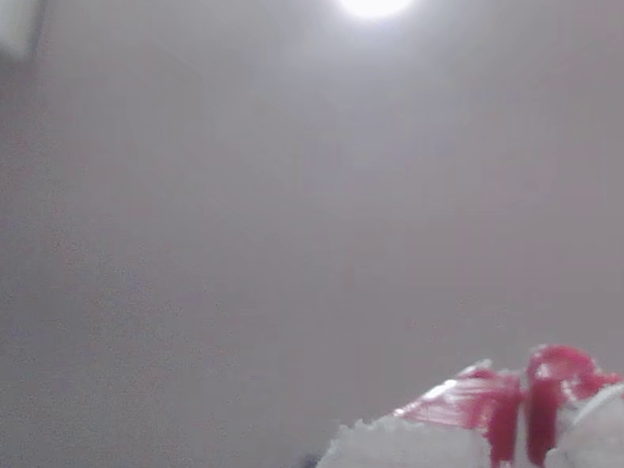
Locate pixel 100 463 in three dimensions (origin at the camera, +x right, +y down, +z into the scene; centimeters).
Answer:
(-35.6, 37.7, 151.3)

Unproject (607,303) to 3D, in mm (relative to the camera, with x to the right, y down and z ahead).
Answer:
(442, 108, 1423)

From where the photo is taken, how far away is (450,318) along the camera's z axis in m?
1.46

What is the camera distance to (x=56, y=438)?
60.29 inches

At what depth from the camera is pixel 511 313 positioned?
1.45 m

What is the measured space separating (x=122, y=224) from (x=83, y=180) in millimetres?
106

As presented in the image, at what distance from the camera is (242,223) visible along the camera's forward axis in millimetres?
1535

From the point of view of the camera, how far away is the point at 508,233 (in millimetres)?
1465

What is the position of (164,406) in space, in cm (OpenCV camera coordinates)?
(-23.9, 27.5, 150.9)

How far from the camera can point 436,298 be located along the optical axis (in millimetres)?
1467

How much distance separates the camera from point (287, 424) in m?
1.48

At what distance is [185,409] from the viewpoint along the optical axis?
1.50m

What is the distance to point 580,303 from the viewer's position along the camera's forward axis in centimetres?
143.0

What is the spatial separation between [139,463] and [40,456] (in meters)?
0.18
